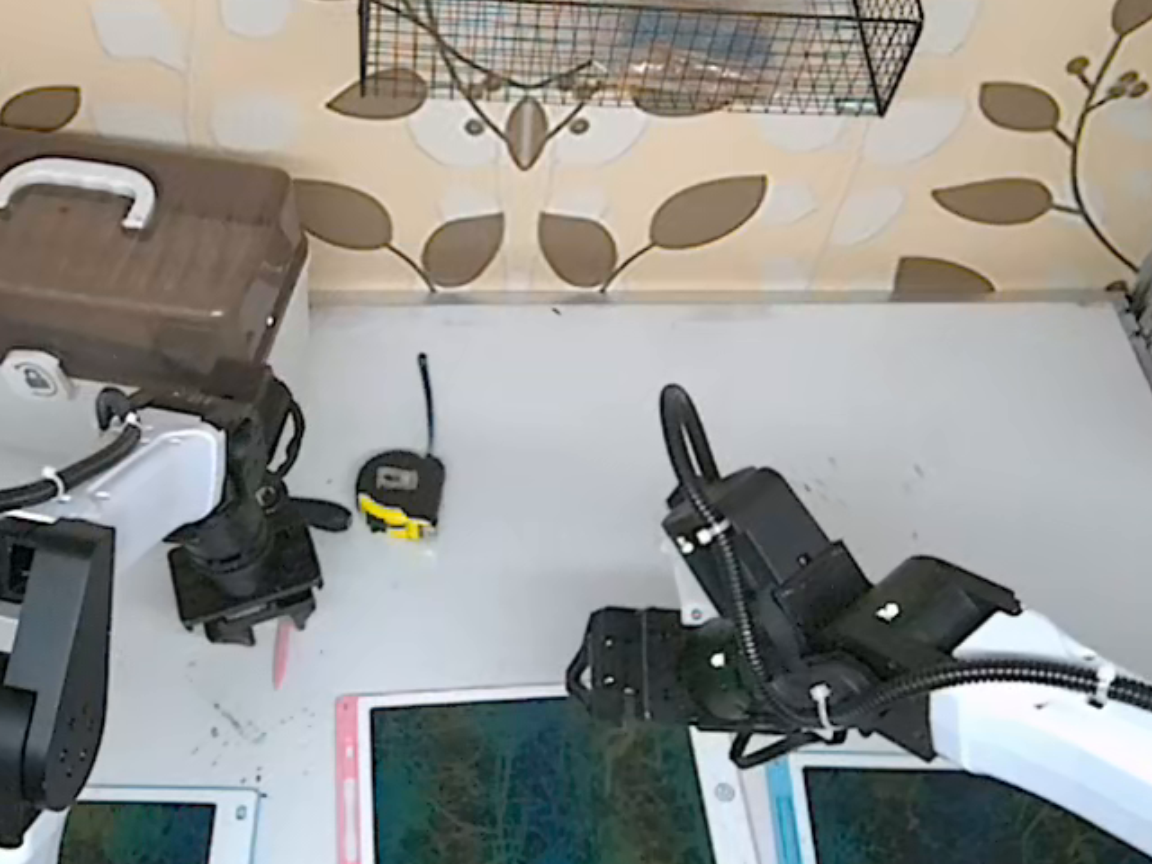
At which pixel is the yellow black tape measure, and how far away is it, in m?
(400, 495), 1.071 m
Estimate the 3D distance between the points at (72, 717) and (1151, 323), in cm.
109.3
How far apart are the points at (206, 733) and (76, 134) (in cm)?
51.7
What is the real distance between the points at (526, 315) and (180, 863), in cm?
58.4
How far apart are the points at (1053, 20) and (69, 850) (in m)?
0.964
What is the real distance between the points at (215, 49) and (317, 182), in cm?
16.9
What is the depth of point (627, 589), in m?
1.043
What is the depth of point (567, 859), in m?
0.902
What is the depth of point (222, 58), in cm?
104.9
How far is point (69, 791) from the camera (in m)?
0.585
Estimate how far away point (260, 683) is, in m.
1.000
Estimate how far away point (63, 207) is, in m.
1.001
